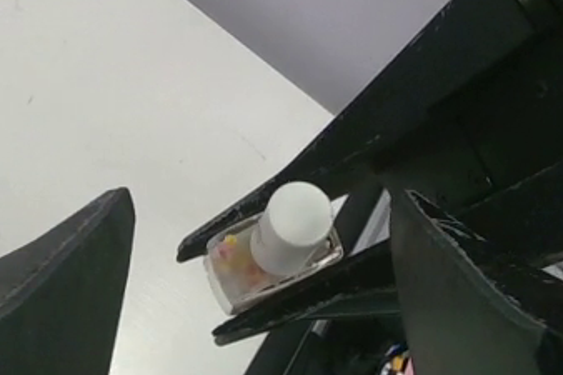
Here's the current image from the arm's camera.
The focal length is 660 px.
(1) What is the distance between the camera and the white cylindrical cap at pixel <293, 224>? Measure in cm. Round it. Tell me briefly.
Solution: Measured from the camera, the white cylindrical cap at pixel <293, 224> is 16cm away.
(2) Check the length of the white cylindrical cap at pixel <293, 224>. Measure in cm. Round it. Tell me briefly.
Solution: The maximum extent of the white cylindrical cap at pixel <293, 224> is roughly 3cm.
